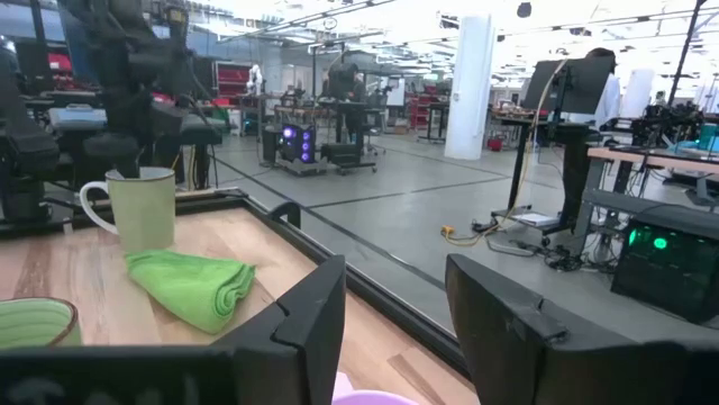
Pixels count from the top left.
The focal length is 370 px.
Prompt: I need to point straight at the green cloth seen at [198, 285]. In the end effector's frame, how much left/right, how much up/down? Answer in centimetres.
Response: You'd move 20.0 cm left and 18.1 cm down.

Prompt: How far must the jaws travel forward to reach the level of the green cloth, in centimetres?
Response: The green cloth: 26.6 cm.

